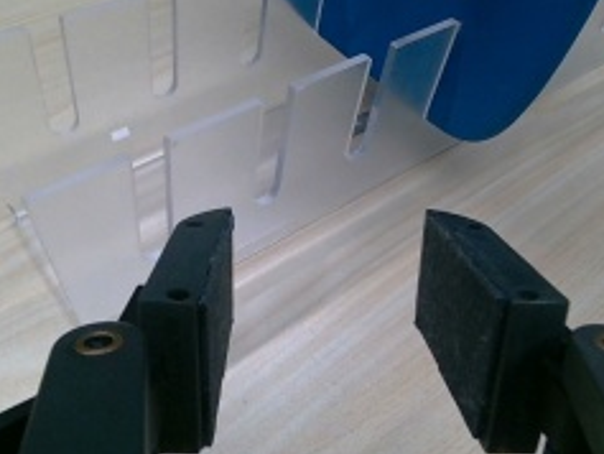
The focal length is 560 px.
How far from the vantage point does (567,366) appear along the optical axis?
75 millimetres

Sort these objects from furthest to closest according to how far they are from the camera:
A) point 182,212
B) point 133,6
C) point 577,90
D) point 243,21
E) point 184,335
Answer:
point 577,90
point 243,21
point 133,6
point 182,212
point 184,335

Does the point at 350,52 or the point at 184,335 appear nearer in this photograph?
the point at 184,335

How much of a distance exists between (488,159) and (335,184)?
81 mm

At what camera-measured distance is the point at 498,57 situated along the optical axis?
0.596ft

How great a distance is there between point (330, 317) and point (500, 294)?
111mm

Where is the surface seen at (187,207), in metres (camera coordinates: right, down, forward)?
(-0.032, -0.005, 0.156)

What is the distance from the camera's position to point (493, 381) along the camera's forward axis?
0.082m

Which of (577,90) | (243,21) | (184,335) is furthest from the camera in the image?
(577,90)

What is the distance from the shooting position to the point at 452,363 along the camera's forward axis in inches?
3.79

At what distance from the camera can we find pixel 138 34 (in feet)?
0.612

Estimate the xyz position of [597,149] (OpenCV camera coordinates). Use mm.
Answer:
(133, -35, 253)

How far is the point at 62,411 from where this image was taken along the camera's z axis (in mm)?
61

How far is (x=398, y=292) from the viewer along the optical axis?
0.196 metres

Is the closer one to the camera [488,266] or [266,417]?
[488,266]

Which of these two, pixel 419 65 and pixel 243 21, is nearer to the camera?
pixel 419 65

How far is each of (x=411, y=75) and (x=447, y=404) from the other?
10.7 centimetres

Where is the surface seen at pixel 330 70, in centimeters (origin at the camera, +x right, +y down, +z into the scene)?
(0.8, -4.5, 16.1)

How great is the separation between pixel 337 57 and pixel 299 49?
0.025 meters

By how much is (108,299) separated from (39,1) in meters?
0.215

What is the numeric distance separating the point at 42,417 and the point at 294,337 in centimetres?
12.4

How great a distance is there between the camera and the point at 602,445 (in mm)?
62

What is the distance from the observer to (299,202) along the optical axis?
0.194 meters
